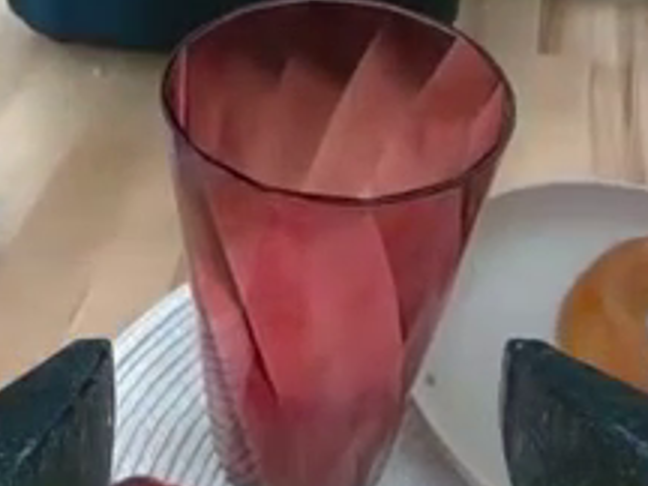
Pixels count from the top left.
How far do you reckon the point at column 304, row 457 is from the cup near column 331, row 247? (Unit: meters) Digits only.
0.100
please estimate depth for the cup near column 331, row 247
(Unit: meters) Digits only.
0.233
Which of these is closer to the viewer: the point at column 304, row 457 or the point at column 181, row 4?
point at column 304, row 457
Tell me the distance between the point at column 43, row 151 and the point at column 610, row 259. (Unit: meters) Digits only.
0.266
Depth to the point at column 241, row 484, please. (Unit: meters) Digits only.
0.335
What is the depth value of the point at column 610, row 259? (Unit: meters) Digits only.
0.415
please estimate depth for the point at column 25, row 415
(Unit: meters) Digits only.
0.082
Could you check which is nearer to the camera, the point at column 349, row 169 or the point at column 43, row 151?
point at column 349, row 169
